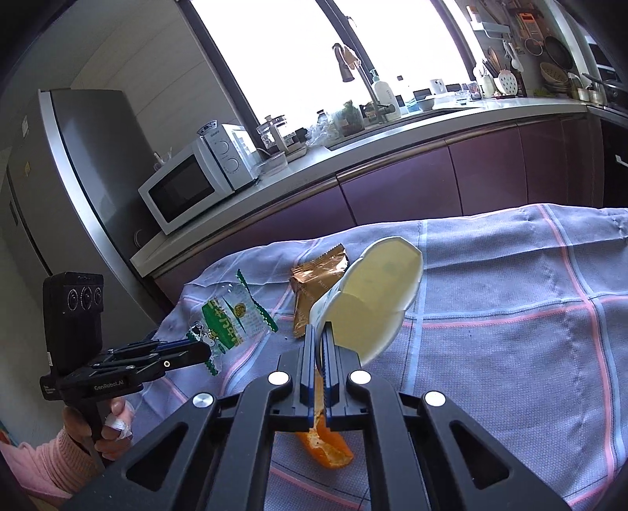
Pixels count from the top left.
1. i need the depth for point (478, 254)
No need to be exact.
20 cm
2. Check if point (375, 161) is closer to camera than point (187, 280). (Y/N)
Y
3. Check whether point (293, 334) lies at a greater depth than point (167, 120). (Y/N)
N
